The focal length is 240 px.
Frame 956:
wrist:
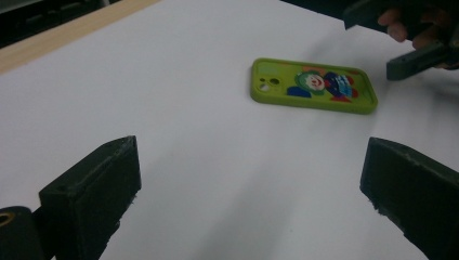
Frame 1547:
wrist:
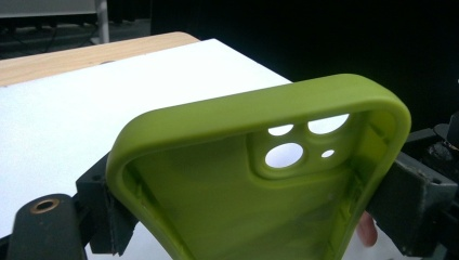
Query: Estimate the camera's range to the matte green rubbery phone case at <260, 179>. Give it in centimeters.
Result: 8.2 cm
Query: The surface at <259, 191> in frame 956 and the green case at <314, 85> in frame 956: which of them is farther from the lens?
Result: the green case at <314, 85> in frame 956
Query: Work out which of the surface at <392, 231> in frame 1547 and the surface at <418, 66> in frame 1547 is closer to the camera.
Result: the surface at <392, 231> in frame 1547
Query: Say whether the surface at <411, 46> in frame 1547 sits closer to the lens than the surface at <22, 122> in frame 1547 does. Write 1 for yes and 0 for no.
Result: 0
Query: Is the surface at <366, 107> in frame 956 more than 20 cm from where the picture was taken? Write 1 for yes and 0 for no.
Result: 1
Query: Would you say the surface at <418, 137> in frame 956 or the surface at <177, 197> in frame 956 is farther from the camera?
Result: the surface at <418, 137> in frame 956
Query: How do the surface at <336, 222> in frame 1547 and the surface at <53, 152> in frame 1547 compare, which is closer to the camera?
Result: the surface at <336, 222> in frame 1547
